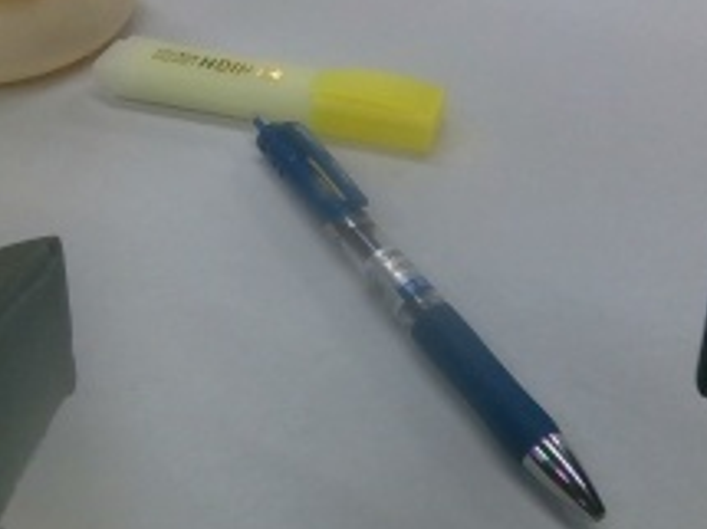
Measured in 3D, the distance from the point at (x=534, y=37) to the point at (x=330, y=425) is 18.2 centimetres.
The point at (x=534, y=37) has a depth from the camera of 27.1 centimetres.
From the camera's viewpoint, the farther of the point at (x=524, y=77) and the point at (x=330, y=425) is the point at (x=524, y=77).
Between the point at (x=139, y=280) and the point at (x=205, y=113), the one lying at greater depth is the point at (x=205, y=113).
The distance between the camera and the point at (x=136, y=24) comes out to 28.1 centimetres.
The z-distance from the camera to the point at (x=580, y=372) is 16.8 centimetres.
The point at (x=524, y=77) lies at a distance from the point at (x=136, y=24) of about 15.4 centimetres.
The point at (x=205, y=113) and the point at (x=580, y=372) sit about 14.3 centimetres from each other.
